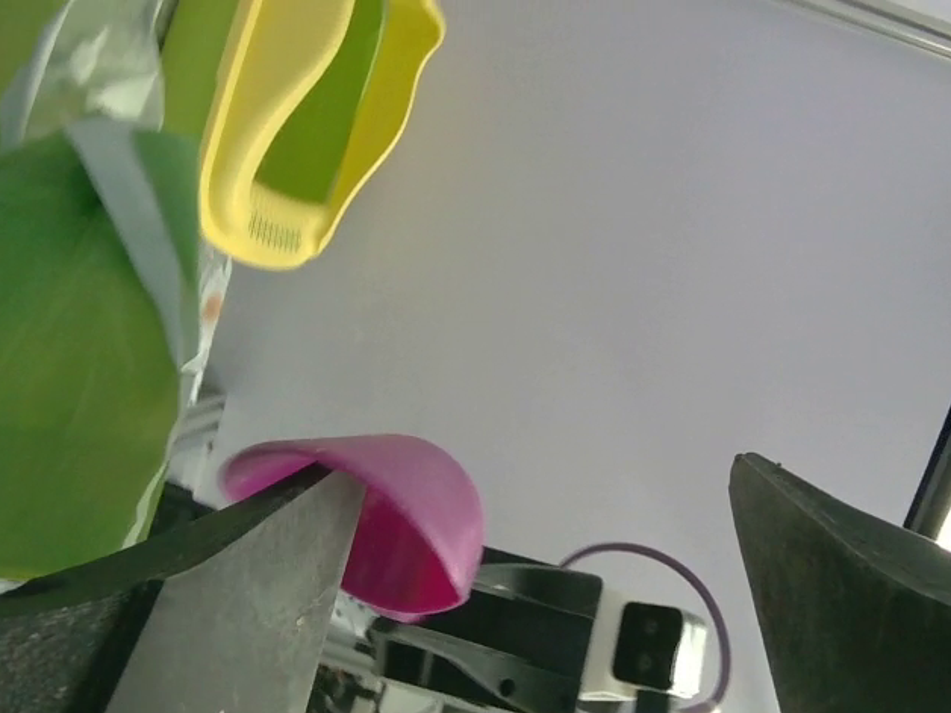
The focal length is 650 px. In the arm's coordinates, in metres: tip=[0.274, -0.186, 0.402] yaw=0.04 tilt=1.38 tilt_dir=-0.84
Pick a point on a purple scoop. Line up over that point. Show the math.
Purple scoop: pixel (417, 518)
Spot straight below the gripper: (9, 295)
Error right in the image ≈ -0.019 m, after correcting for the viewing angle (in raw pixels, the point is right of the landing spot)
Error up in the image ≈ 0.013 m, after correcting for the viewing angle (in raw pixels, the point is below the landing spot)
Image right, in the arm's axes = (cos(yaw), sin(yaw)) = (cos(0.04), sin(0.04)) = (0.999, 0.040)
Image up, in the arm's axes = (-sin(yaw), cos(yaw)) = (-0.040, 0.999)
Move = error right × image right + error up × image up = -0.019 × (0.999, 0.040) + 0.013 × (-0.040, 0.999) = (-0.020, 0.012) m
New position = tip + move = (0.274, -0.186) + (-0.020, 0.012) = (0.254, -0.174) m
Length of the move = √((-0.020)² + 0.012²) = 0.023 m
Lined up before moving (within 0.02 m)? 0.023 ≥ 0.02, so no
